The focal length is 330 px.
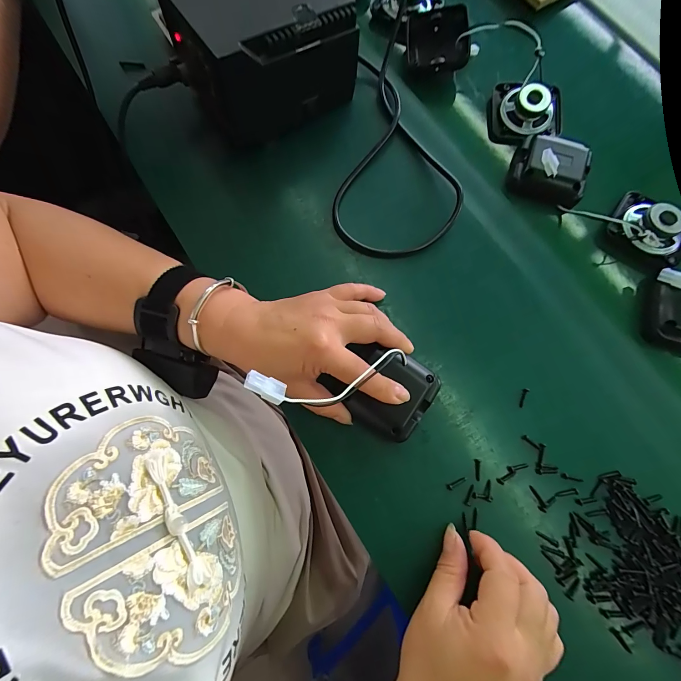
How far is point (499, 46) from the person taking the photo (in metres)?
0.36

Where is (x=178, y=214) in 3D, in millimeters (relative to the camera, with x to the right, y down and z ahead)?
(-194, -151, 391)

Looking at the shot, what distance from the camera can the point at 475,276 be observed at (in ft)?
1.00

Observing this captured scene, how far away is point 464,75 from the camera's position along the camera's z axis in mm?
380

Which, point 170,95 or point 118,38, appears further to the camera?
point 118,38

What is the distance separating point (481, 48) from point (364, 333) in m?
0.38

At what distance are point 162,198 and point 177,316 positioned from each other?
21.8 cm

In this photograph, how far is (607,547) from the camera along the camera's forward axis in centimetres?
25.6

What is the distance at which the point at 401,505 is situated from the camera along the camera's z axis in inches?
10.28

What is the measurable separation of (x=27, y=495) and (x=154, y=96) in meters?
0.36

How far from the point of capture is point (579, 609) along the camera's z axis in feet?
0.81

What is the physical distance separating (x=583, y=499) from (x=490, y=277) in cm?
20.0

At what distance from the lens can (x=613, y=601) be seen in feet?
0.81

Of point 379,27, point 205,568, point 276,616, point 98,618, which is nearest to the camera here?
point 98,618

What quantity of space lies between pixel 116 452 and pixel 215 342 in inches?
3.55

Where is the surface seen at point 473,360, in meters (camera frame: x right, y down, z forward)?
(0.119, 0.018, 0.292)

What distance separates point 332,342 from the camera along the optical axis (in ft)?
0.74

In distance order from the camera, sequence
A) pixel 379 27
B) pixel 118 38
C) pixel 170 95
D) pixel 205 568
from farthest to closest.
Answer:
pixel 118 38 → pixel 379 27 → pixel 170 95 → pixel 205 568

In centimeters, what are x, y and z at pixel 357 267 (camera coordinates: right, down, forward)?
(1.6, -6.9, 31.0)

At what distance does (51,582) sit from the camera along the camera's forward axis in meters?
0.15

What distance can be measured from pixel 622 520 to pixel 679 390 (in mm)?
137

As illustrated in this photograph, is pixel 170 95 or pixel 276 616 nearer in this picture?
pixel 170 95

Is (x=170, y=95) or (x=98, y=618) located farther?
(x=170, y=95)
